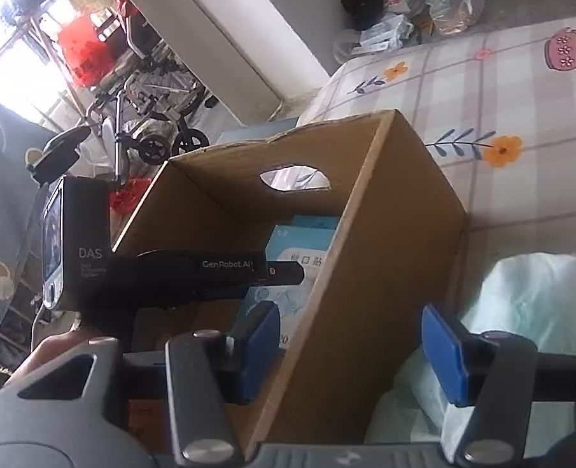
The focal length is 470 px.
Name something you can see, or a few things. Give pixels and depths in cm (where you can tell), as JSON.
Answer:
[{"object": "box", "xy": [374, 246], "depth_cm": 27.9}, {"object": "wheelchair", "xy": [151, 118], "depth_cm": 230.1}, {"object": "pale green plastic-wrapped pack", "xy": [552, 297]}]

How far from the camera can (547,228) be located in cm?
31.4

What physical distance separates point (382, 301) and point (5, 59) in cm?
313.4

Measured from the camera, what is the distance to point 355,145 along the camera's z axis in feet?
1.111

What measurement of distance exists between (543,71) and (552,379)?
44.1 centimetres

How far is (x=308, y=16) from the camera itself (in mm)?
1737

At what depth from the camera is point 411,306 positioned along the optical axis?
304mm

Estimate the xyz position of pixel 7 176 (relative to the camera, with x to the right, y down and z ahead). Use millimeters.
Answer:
(-1632, -310, 2377)

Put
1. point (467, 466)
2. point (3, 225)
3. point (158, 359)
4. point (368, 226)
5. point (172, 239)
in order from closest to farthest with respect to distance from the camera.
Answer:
point (467, 466) → point (158, 359) → point (368, 226) → point (172, 239) → point (3, 225)

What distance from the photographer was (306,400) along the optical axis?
9.17 inches

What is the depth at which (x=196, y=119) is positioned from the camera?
7.886ft

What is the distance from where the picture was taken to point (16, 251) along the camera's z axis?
7.747ft

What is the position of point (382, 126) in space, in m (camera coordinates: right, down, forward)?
(0.061, -0.070, 0.299)

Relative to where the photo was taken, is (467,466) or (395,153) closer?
(467,466)

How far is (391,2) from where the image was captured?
5.570ft

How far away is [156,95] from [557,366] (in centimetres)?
243.9

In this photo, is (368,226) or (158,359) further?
(368,226)

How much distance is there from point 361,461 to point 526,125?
1.355 feet
